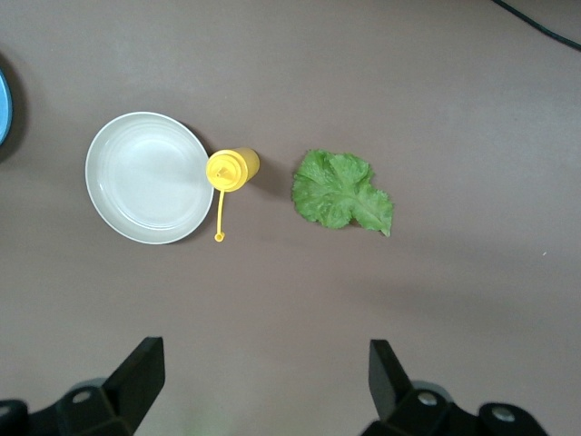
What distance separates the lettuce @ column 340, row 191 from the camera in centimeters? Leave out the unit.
52.3

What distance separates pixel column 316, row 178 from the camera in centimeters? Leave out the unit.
51.2

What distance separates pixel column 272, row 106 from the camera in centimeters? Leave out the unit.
51.1

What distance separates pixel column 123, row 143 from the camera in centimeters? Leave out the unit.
52.7

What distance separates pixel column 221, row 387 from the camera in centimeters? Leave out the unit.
62.5

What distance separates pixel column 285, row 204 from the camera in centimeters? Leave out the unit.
54.3

